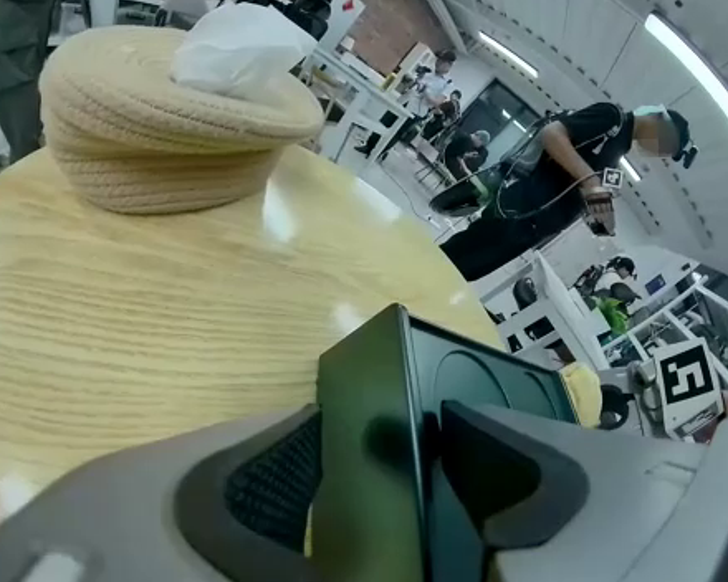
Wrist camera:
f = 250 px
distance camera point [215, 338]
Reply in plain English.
It's about 12.7 centimetres away.
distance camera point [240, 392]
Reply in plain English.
It's about 12.0 centimetres away.
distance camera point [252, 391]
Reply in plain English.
It's about 12.4 centimetres away.
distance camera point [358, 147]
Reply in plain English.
It's about 287.1 centimetres away.
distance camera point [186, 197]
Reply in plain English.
It's about 14.3 centimetres away.
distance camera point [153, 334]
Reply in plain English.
It's about 10.6 centimetres away.
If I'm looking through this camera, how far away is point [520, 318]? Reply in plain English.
The camera is 88.9 centimetres from point [520, 318].
